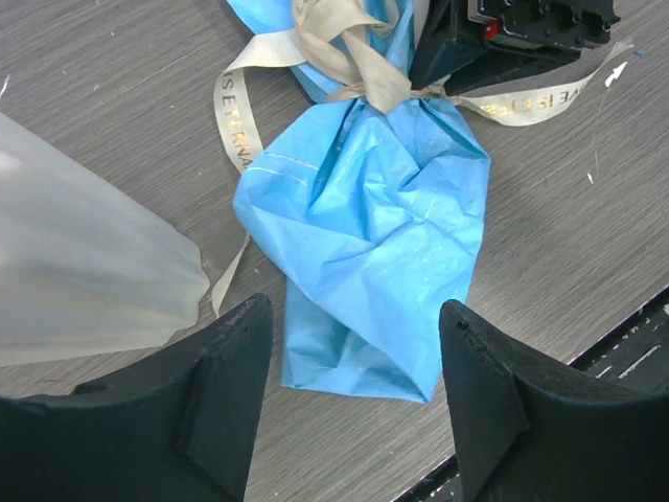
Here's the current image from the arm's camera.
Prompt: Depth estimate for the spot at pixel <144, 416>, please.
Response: ~6.5 centimetres

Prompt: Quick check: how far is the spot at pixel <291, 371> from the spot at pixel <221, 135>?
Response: ~16.9 centimetres

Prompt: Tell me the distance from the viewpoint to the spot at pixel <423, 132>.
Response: ~27.9 centimetres

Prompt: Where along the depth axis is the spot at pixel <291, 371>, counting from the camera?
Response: ~25.8 centimetres

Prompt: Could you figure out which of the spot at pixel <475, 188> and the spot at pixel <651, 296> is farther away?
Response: the spot at pixel <651, 296>

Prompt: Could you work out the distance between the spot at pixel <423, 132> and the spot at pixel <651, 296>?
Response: ~20.5 centimetres

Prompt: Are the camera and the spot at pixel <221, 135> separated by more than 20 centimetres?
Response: yes

